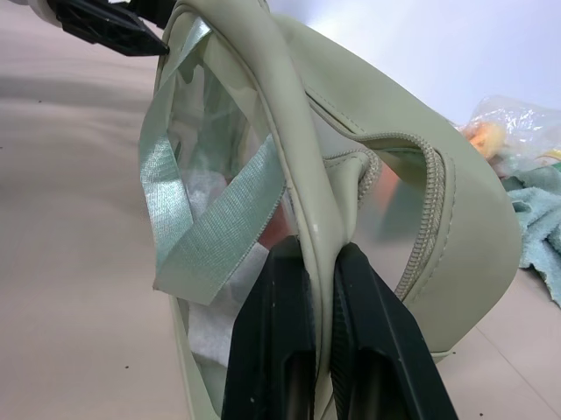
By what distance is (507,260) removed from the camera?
99mm

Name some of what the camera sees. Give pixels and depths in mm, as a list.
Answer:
- zipper (435, 202): 86 mm

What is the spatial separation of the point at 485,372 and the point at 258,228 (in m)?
0.24

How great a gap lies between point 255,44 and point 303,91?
0.073 ft

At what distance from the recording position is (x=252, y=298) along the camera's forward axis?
0.223 ft

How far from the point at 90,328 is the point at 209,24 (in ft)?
0.57

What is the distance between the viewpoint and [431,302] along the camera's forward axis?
0.306 ft

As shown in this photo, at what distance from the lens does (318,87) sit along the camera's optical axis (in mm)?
122

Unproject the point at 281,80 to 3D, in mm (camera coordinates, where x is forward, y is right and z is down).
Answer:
(98, 2, -37)

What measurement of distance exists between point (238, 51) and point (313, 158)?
0.162ft

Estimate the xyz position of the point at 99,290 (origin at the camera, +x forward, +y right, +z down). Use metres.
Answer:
(0.217, -0.111, 0.051)

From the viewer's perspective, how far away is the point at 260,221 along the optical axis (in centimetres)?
10.3

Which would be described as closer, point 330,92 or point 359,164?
point 359,164

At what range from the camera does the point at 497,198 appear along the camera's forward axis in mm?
100

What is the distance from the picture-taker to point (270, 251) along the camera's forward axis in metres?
0.08

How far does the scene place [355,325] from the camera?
6.2 centimetres

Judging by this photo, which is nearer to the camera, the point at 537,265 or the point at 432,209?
the point at 432,209
